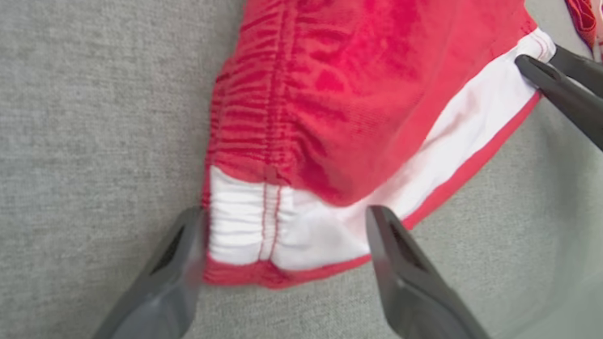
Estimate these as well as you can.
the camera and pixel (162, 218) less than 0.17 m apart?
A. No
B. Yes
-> B. Yes
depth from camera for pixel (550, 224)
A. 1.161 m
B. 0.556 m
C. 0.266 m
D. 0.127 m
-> C. 0.266 m
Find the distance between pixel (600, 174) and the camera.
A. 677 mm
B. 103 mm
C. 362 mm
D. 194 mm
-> C. 362 mm
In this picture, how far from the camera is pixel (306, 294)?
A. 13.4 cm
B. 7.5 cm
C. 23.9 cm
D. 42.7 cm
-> A. 13.4 cm
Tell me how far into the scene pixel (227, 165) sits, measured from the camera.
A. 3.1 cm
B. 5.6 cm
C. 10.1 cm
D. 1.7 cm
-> C. 10.1 cm
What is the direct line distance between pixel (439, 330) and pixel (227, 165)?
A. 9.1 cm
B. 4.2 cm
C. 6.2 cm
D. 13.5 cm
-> C. 6.2 cm
